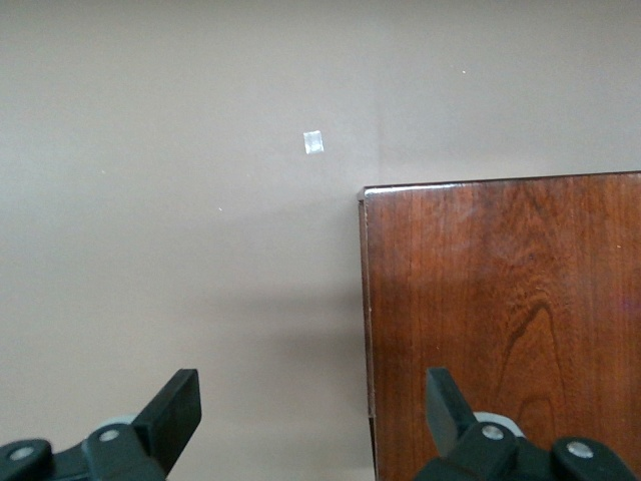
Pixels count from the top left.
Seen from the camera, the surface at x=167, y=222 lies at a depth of 57.0 centimetres.
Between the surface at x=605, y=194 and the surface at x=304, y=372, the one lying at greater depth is the surface at x=304, y=372.
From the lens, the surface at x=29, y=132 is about 56.6 centimetres away.
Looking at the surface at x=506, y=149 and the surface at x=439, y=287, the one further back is the surface at x=506, y=149.
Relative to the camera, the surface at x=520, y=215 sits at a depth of 34.2 centimetres.
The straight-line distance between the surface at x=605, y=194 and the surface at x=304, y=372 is 43.8 centimetres.
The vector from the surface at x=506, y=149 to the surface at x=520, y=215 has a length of 23.6 centimetres.
